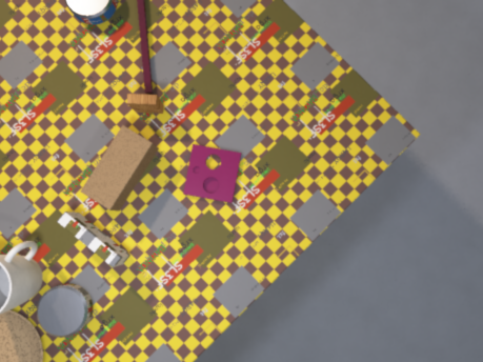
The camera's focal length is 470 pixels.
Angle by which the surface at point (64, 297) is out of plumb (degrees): 90 degrees
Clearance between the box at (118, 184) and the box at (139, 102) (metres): 0.035m
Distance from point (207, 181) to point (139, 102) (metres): 0.175m
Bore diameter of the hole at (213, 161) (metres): 0.027m
